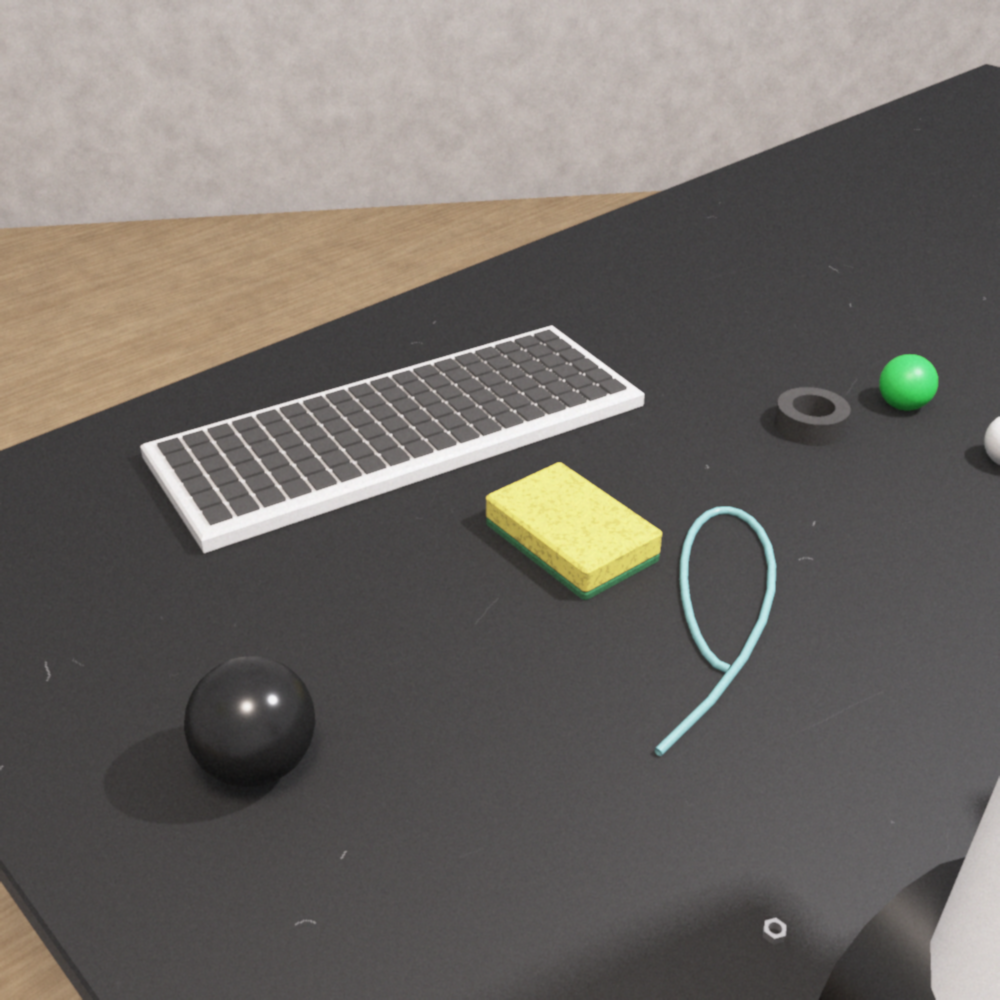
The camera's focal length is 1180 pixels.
Not the pixel distance, the real one: how far is the ball near (908,382) from the spot at pixel (49,21)?

2.813 m

Not the pixel distance, the real one: how far is the spot at pixel (851,210) from the spot at pixel (574,401)?

0.519 m

Not the pixel distance, the real one: how far is the spot at pixel (560,583) from the spot at pixel (609,731)?

0.128 m

Not the pixel distance, the real one: how far is the spot at pixel (830,253) from the spot at pixel (677,161)?

2.466 m

